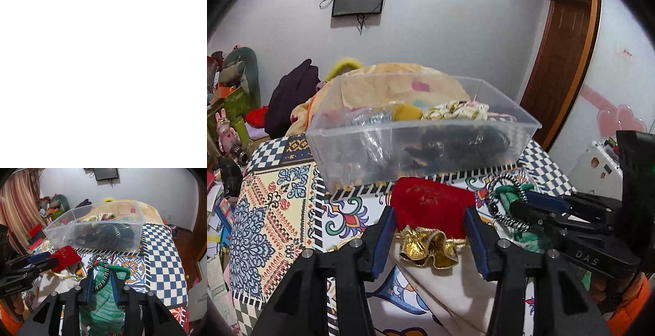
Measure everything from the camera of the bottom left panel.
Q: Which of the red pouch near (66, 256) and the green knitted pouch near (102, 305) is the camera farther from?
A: The red pouch.
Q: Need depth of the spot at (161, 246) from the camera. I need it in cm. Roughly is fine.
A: 15 cm.
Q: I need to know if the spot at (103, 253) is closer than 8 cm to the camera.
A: No.
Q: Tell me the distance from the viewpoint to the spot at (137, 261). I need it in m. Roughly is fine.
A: 0.14 m.
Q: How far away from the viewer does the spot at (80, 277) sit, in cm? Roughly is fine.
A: 15 cm.
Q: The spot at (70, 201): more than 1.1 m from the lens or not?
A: Yes.
